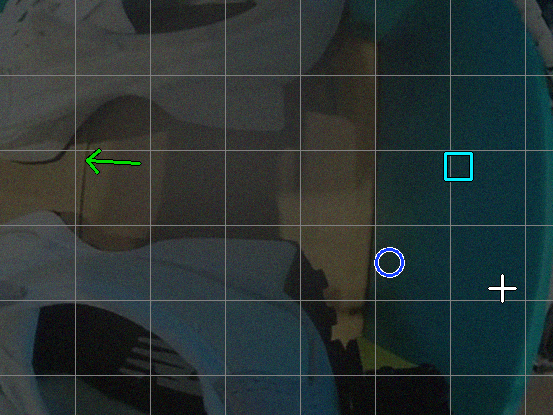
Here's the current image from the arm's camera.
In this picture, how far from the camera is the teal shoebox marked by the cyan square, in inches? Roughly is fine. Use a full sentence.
The depth of the teal shoebox marked by the cyan square is 4 in.
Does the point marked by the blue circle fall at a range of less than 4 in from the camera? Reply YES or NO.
NO
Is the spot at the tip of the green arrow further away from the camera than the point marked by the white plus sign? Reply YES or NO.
YES
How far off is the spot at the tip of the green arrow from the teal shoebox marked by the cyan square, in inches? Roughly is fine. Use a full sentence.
The real-world distance between the teal shoebox marked by the cyan square and the spot at the tip of the green arrow is approximately 9 in.
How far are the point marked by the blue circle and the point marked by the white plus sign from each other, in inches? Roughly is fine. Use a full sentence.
Between the point marked by the blue circle and the point marked by the white plus sign, the distance is 4 in.
